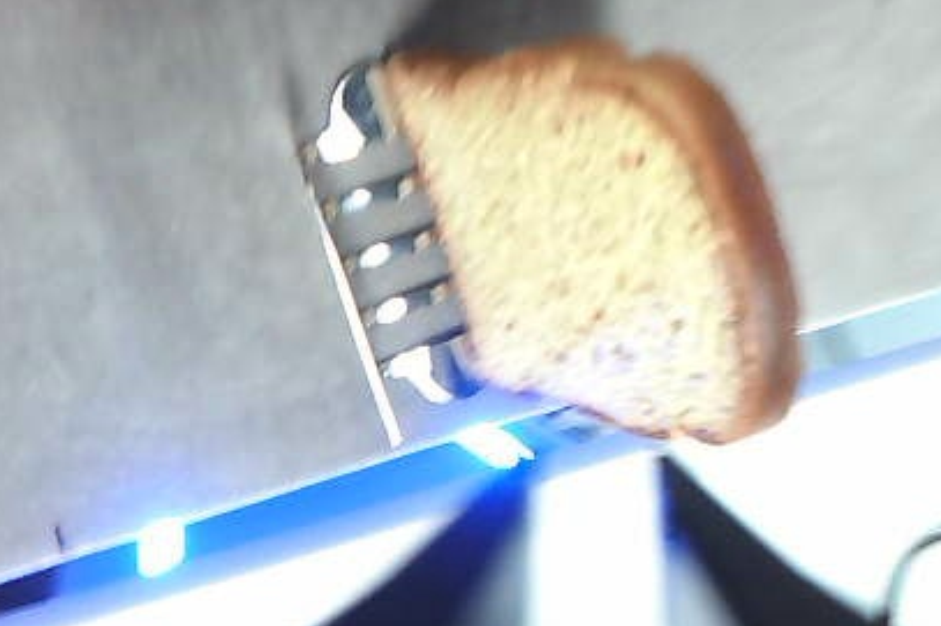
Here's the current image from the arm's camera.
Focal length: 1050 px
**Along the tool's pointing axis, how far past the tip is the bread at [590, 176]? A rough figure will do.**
The approach depth from the fingertips to the bread at [590, 176] is about 6 inches.

